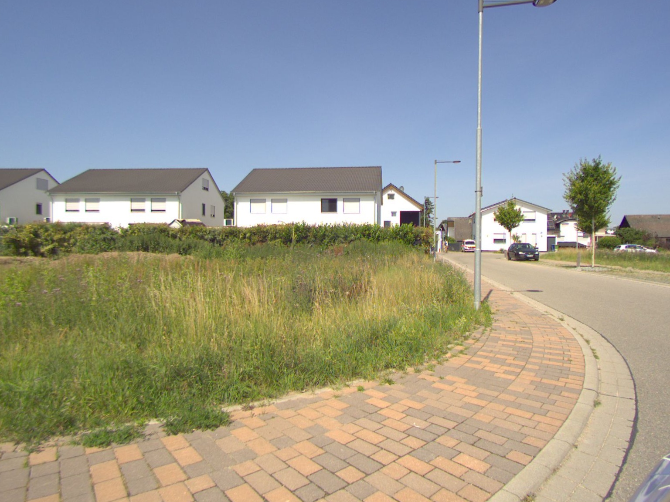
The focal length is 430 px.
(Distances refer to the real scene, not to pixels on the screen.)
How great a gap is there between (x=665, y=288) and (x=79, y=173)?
5339cm

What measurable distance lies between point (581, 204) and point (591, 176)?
5.21 ft

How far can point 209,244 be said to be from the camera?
24.7 meters

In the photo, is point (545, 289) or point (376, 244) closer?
point (545, 289)

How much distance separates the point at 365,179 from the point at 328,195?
4.17 meters

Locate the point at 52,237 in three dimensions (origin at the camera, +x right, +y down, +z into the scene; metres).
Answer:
(-20.16, -0.93, 30.58)

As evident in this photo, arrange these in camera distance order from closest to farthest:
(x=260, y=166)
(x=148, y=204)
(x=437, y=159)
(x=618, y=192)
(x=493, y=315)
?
(x=493, y=315) < (x=618, y=192) < (x=437, y=159) < (x=148, y=204) < (x=260, y=166)

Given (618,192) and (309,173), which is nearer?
(618,192)

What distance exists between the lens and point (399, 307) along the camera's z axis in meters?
7.86

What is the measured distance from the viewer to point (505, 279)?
16.9m

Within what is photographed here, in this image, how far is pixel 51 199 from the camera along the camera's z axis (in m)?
43.8

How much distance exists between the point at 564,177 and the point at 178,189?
3388 cm

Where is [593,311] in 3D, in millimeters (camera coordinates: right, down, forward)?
(5486, 1237, 9296)

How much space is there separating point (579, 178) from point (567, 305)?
1548 cm

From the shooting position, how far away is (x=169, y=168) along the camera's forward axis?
49151mm

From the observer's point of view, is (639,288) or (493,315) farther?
(639,288)

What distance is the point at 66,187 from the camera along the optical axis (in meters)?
44.1

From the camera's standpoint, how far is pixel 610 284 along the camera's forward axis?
47.9 ft

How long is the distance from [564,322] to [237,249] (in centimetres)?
2037

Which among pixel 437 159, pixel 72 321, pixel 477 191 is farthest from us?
pixel 437 159

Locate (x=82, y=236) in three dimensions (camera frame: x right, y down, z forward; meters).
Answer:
(-18.00, -1.01, 30.53)

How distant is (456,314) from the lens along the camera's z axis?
7766mm

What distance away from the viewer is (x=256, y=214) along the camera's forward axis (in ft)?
137
